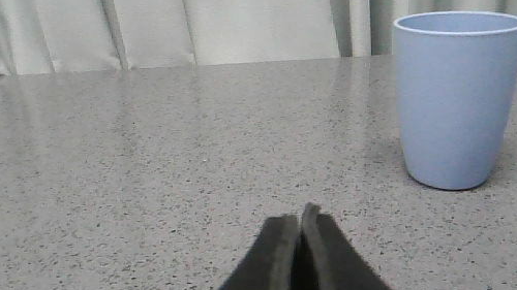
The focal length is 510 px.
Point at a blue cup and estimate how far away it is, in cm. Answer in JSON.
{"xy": [459, 96], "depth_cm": 29.5}
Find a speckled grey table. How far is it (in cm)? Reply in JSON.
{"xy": [153, 174], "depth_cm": 37.2}
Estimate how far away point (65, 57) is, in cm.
66.3
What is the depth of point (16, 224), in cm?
31.4
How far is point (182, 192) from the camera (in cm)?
34.4
